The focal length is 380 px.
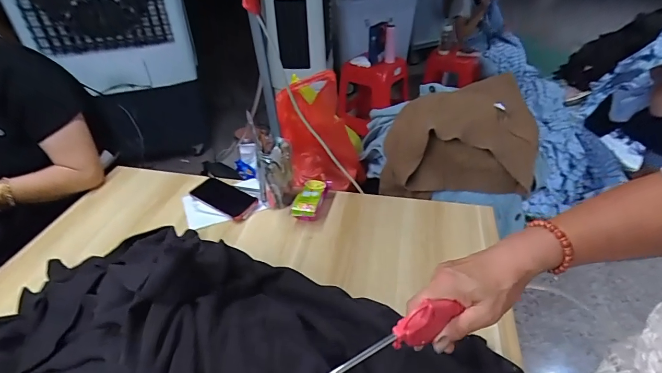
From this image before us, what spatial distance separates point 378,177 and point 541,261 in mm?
764

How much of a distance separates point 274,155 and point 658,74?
1.801 m

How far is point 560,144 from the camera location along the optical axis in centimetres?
192.3

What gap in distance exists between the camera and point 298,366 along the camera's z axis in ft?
1.319

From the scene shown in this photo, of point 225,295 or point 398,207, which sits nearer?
point 225,295

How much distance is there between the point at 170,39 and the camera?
5.878 ft

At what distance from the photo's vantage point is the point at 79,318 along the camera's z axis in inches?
19.96

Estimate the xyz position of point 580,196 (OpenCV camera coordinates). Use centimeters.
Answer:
(125.5, 5.1, 190.0)

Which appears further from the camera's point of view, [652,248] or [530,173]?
[530,173]

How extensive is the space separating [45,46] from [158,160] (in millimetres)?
696

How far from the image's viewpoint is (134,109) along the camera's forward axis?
6.590 ft

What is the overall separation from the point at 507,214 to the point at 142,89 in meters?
1.749

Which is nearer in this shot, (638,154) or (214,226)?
(214,226)

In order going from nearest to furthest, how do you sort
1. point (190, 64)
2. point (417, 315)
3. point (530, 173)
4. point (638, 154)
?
point (417, 315), point (530, 173), point (190, 64), point (638, 154)

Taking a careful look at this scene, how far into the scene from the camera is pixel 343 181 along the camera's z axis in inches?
42.60

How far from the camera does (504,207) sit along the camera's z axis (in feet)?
3.228

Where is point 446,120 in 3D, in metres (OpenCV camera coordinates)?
(0.270, -0.155, 0.889)

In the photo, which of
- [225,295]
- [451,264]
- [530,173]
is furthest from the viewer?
[530,173]

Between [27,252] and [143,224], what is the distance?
20.0 cm

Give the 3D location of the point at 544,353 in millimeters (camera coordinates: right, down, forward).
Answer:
(758, 592, 1342)

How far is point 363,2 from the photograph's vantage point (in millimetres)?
2457

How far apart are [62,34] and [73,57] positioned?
10.4 centimetres

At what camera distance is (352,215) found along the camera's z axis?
873mm
